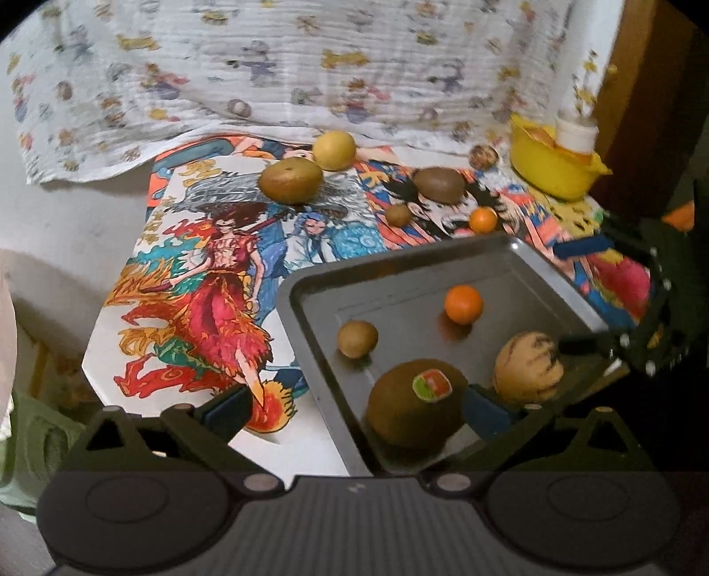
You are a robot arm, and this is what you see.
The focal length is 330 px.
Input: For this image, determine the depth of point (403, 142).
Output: 52.3 centimeters.
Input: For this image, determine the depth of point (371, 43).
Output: 37.3 centimeters.
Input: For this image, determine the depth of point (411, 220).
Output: 36.0 centimeters.
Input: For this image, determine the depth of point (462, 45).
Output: 39.3 centimeters.
